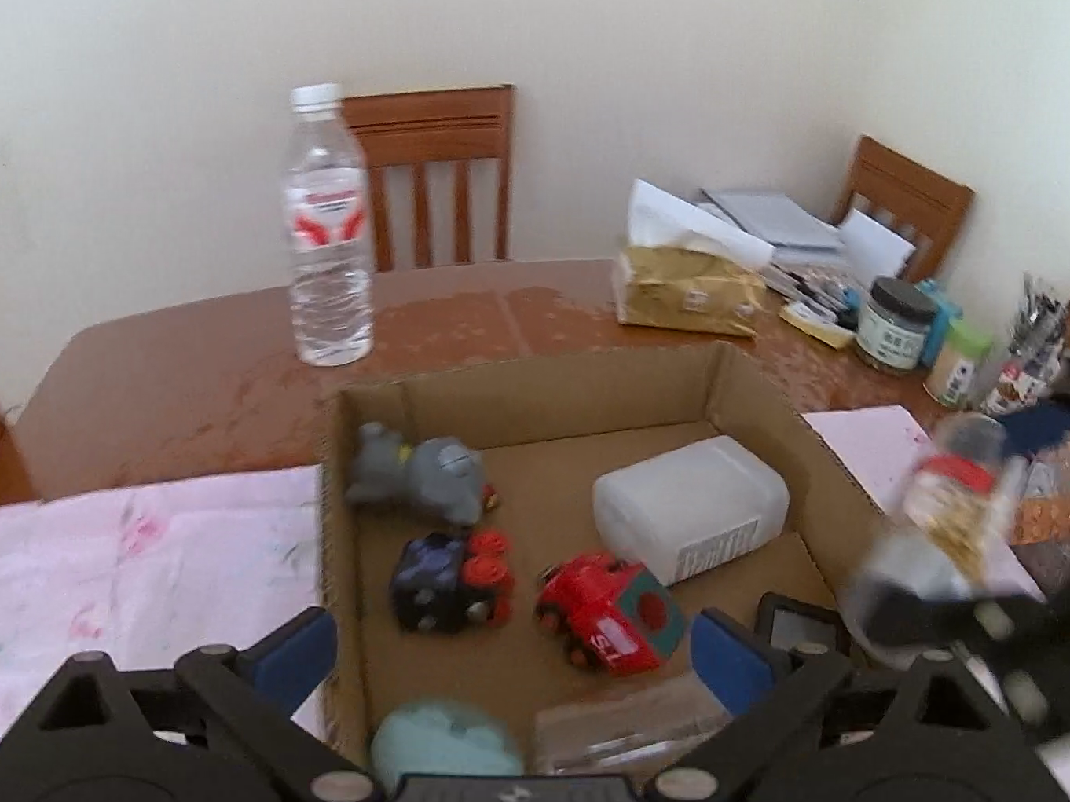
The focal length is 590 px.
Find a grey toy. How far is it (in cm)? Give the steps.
Position in the image: (440, 477)
Edge pixels: (418, 509), (432, 439)
Span in the image = √((432 − 418)² + (509 − 439)²) = 71 px
Real span ≈ 3.6 cm
Depth = focal length × real span / span in the image = 590 × 3.6 / 71 = 29.9 cm
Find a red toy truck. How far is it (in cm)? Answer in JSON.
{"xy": [614, 616], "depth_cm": 21.7}
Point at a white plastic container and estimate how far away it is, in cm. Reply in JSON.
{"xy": [698, 506], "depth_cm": 26.9}
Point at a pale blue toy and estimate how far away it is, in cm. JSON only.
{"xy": [423, 737], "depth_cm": 20.5}
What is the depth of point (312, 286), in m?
0.403
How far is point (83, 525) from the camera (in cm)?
31.1
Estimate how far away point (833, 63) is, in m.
1.016
